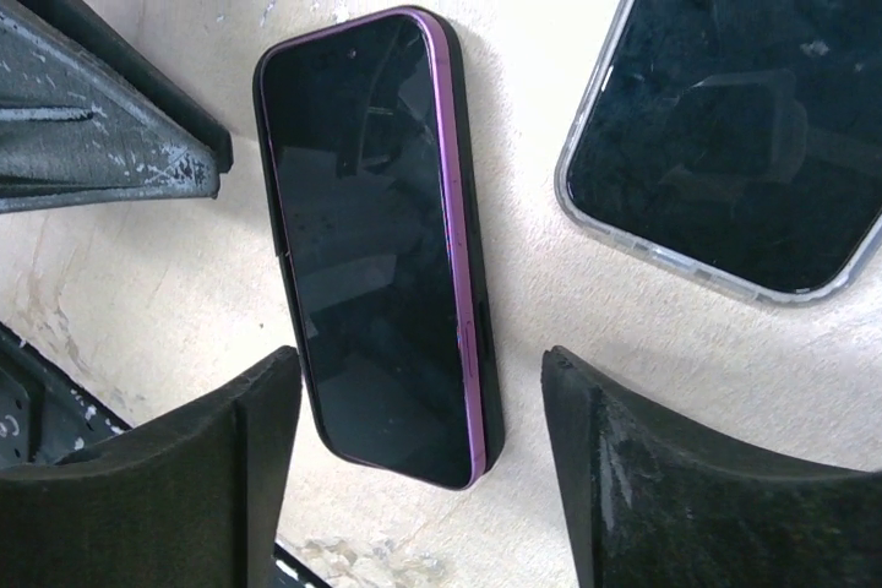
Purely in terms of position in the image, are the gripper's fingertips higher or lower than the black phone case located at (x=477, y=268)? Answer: Lower.
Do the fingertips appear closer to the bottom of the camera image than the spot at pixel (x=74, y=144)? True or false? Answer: True.
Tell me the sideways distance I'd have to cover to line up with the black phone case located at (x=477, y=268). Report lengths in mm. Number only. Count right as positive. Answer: 17
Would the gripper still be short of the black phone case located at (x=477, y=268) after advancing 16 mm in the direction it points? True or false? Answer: True.
